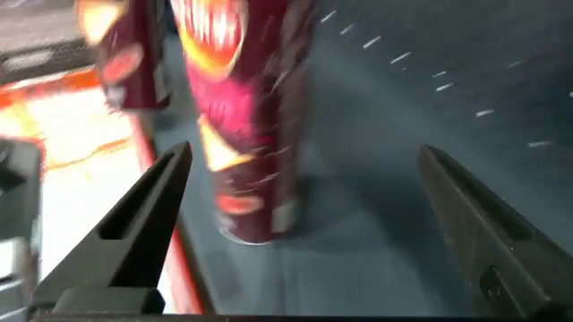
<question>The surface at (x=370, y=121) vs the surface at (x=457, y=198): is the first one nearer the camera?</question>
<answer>Nope</answer>
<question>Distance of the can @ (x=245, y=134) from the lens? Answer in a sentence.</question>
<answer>From the lens, the can @ (x=245, y=134) is about 156 mm away.</answer>
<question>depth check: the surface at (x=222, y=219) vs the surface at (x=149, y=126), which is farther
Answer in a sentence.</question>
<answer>Looking at the surface at (x=222, y=219) and the surface at (x=149, y=126), the one further back is the surface at (x=149, y=126).</answer>
